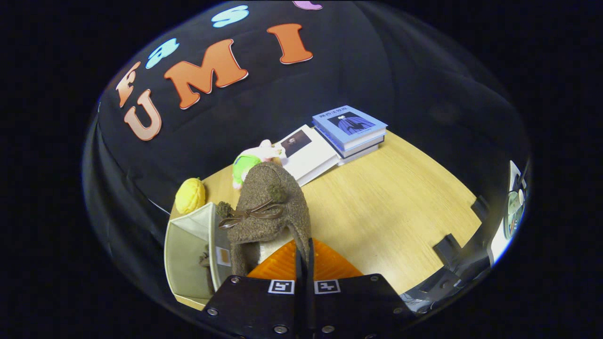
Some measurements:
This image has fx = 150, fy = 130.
Q: how far away is the spot at pixel (384, 168) from the camera in this shot
(in centimeters) Answer in a sentence.
A: The spot at pixel (384, 168) appears at a camera distance of 40.3cm.
Q: how far away is the spot at pixel (318, 183) from the camera in this shot
(in centimeters) Answer in a sentence.
A: In this image, the depth of the spot at pixel (318, 183) is roughly 43.8cm.
Q: At what distance from the camera does the spot at pixel (370, 276) appear in centimeters? Answer in a sentence.
A: The spot at pixel (370, 276) is at a depth of 6.5cm.
